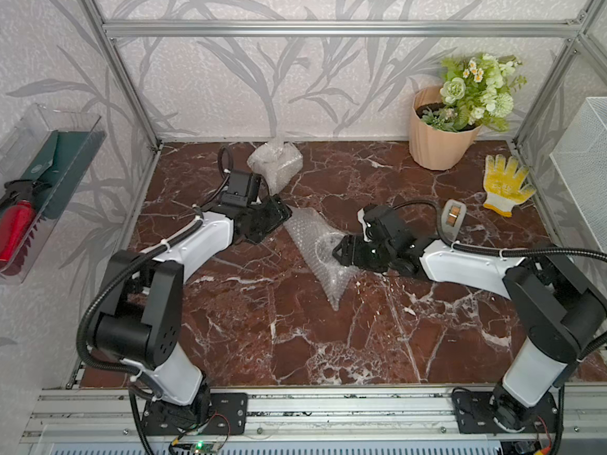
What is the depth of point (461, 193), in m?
1.106
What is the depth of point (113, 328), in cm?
46.9
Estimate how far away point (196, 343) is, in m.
0.843
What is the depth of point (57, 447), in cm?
72.0
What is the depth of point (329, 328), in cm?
86.0
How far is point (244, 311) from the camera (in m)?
0.884
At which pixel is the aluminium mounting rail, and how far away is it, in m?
(401, 415), 0.762 m
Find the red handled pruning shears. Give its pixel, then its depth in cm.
(13, 212), 62.6 cm
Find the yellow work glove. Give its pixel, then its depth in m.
(502, 184), 1.110 m
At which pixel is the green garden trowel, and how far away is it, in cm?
(63, 158), 76.1 cm
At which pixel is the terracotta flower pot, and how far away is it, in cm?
(426, 140), 105.2 cm
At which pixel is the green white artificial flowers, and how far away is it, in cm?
(476, 91), 96.7 cm
